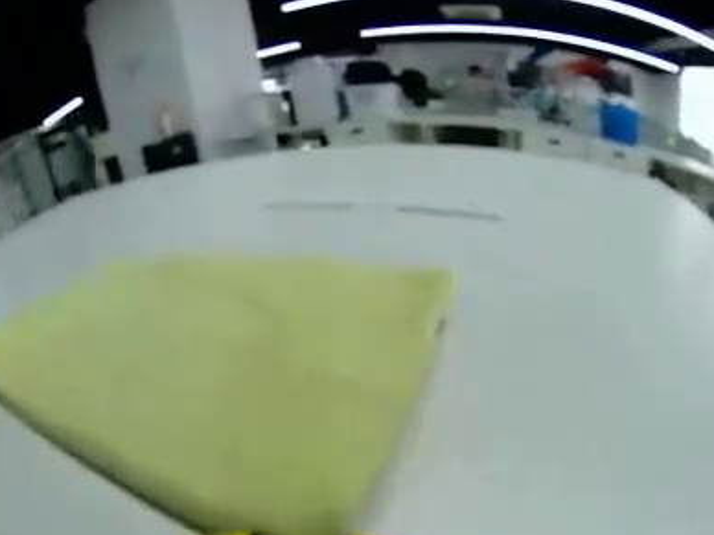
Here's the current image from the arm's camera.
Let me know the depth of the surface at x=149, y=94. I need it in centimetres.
Approx. 243.8 centimetres
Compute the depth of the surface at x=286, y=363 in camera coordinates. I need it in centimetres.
Approx. 17.9 centimetres
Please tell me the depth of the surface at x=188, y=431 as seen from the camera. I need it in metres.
Approx. 0.143 metres
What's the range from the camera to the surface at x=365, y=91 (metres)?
Approx. 2.329 metres
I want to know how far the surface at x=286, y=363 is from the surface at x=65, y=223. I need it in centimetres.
Approx. 98.4 centimetres
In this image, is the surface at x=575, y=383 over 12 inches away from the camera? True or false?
False
